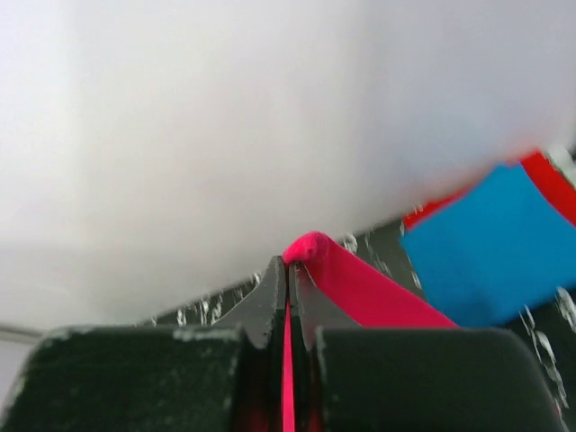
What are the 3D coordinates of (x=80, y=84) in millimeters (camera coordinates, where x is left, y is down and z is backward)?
(225, -145, -372)

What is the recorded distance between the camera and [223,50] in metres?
0.369

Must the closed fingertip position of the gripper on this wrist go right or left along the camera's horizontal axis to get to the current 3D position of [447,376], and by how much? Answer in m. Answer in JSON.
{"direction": "right", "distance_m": 0.016}

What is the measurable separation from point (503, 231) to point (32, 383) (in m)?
0.607

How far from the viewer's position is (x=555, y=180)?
555 mm

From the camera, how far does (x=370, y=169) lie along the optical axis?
56.8cm

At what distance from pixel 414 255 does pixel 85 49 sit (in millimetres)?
528

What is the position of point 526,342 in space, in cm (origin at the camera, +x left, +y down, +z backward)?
(-33.6, 17.5, -49.8)

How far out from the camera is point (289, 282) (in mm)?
116

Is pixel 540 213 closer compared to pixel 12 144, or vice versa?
pixel 12 144

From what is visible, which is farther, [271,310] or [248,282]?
[248,282]

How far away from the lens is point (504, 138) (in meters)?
0.558

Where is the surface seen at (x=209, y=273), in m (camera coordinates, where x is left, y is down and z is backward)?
(0.178, 0.115, -0.762)

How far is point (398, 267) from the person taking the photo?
0.642 meters

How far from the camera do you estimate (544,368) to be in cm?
47.6

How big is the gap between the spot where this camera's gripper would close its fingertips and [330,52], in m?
0.320

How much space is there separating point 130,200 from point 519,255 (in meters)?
0.580

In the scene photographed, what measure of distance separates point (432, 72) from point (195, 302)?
0.700 meters

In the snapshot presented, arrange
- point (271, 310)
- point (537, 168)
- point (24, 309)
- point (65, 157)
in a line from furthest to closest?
point (24, 309) → point (537, 168) → point (65, 157) → point (271, 310)

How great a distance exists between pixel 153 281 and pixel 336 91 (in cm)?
55.3

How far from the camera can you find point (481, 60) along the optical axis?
0.431 m

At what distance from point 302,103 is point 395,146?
0.567 ft

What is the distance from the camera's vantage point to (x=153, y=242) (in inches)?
24.81

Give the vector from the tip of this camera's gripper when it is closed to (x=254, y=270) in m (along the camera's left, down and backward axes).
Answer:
(0.081, 0.093, -0.637)

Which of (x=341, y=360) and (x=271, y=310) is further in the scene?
(x=271, y=310)

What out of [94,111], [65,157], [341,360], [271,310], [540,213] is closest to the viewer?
[341,360]

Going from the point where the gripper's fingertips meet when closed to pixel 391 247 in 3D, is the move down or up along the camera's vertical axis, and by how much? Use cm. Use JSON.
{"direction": "down", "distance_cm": 3.4}
